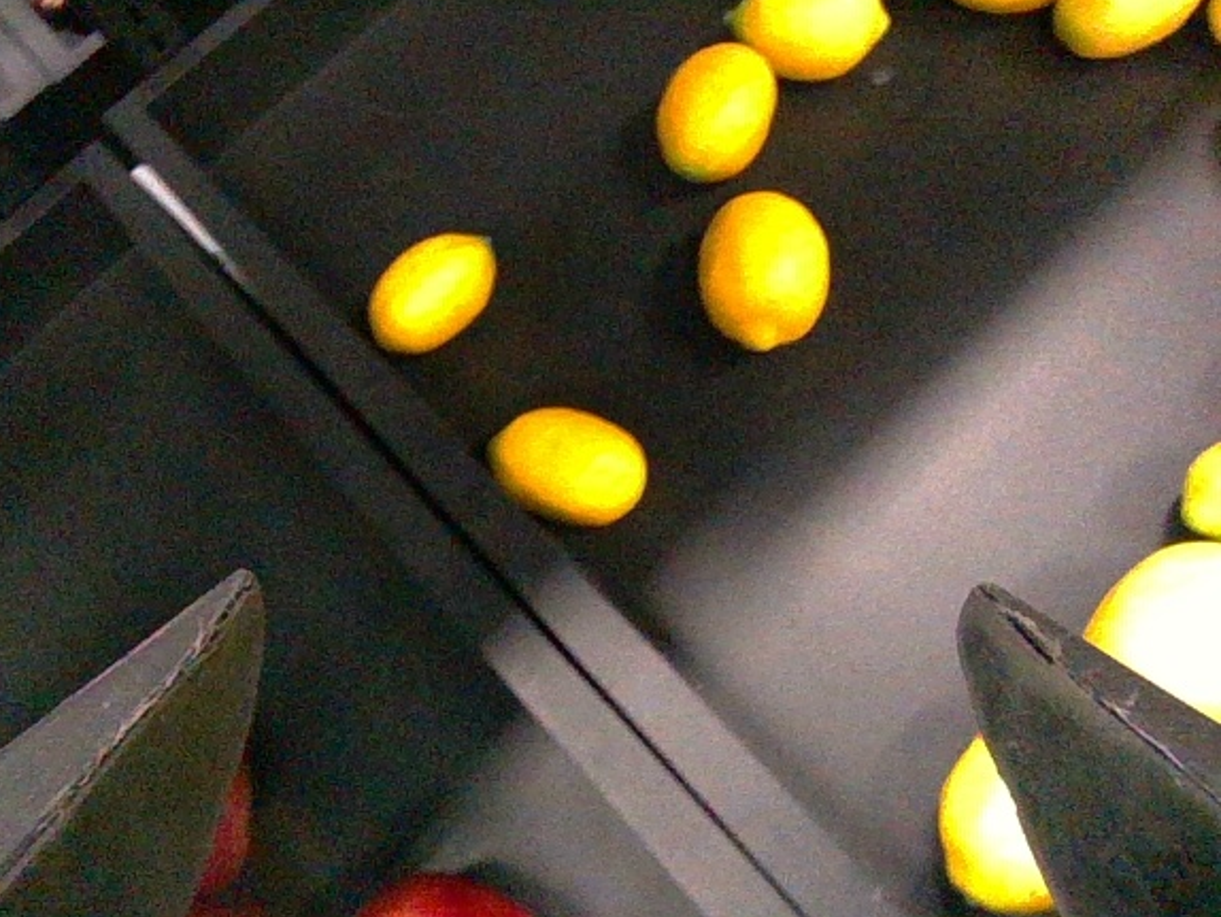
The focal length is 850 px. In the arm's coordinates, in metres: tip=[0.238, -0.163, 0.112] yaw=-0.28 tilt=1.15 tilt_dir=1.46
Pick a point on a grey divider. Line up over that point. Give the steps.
Grey divider: pixel (496, 601)
Spot straight below the gripper: (807, 863)
Error right in the image ≈ -0.116 m
Error up in the image ≈ 0.106 m
Image right, in the arm's axes = (cos(yaw), sin(yaw)) = (cos(-0.28), sin(-0.28)) = (0.961, -0.276)
Image up, in the arm's axes = (-sin(yaw), cos(yaw)) = (0.276, 0.961)
Move = error right · image right + error up · image up = -0.116 · (0.961, -0.276) + 0.106 · (0.276, 0.961) = (-0.082, 0.134) m
Target = tip + move = (0.238, -0.163) + (-0.082, 0.134) = (0.156, -0.029) m
Distance to move = √((-0.082)² + 0.134²) = 0.157 m
Lined up already (within 0.02 m)? 0.157 ≥ 0.02, so no
